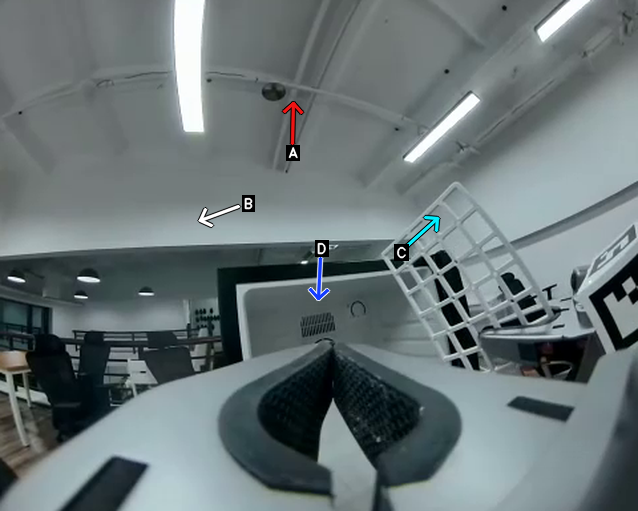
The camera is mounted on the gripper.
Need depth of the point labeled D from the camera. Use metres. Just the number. 0.48
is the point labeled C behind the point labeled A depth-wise Yes.
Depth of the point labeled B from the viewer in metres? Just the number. 2.38
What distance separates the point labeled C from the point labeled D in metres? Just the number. 3.86
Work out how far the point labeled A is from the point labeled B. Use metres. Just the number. 1.83
